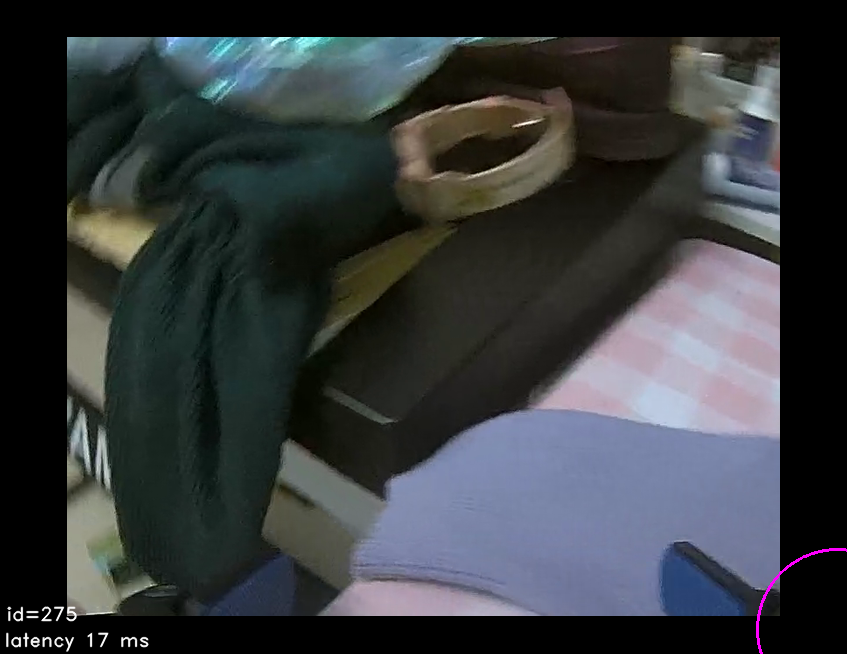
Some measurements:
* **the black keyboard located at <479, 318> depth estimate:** 9.6 in
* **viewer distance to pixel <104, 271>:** 12.2 in
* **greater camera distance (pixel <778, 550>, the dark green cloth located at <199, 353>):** the dark green cloth located at <199, 353>
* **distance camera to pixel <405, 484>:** 7.7 in
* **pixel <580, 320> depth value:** 10.9 in
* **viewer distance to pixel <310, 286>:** 8.7 in
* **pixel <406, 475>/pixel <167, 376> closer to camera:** pixel <406, 475>
